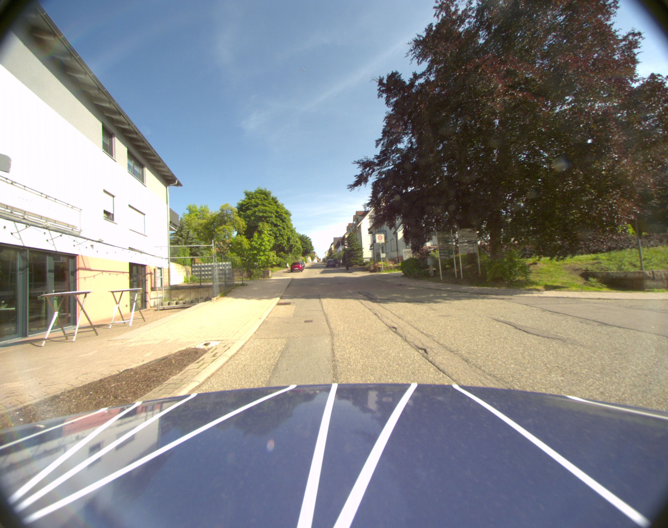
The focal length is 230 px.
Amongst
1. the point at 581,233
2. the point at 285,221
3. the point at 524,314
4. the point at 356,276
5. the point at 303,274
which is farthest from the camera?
the point at 285,221

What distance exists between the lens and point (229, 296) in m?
11.5

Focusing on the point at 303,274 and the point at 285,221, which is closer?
the point at 303,274

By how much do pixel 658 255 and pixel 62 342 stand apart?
23742mm

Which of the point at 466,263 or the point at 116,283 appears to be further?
the point at 466,263

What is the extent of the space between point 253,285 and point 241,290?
3.23 metres

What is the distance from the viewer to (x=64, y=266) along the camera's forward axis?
26.3 feet

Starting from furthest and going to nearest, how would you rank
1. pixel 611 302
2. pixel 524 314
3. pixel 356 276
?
pixel 356 276, pixel 611 302, pixel 524 314

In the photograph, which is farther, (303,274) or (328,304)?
(303,274)

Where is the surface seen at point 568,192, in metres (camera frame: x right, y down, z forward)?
(8.15, -2.58, 8.21)

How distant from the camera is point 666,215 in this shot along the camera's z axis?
116ft

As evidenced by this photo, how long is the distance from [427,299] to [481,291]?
118 inches

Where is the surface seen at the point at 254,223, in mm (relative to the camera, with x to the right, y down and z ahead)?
(-9591, -5123, 27875)

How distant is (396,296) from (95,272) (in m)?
12.0

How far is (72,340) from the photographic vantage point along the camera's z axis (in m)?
6.38

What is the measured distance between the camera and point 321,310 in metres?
8.00

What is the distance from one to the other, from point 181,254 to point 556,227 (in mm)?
23098

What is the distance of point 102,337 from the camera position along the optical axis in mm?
6481

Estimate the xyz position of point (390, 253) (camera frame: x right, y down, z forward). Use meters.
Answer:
(6.97, -1.65, 29.73)

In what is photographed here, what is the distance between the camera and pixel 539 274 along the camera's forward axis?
1154 centimetres

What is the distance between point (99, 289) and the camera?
9.24m

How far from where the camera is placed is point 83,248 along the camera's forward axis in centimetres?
847

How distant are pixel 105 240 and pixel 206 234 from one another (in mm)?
15827
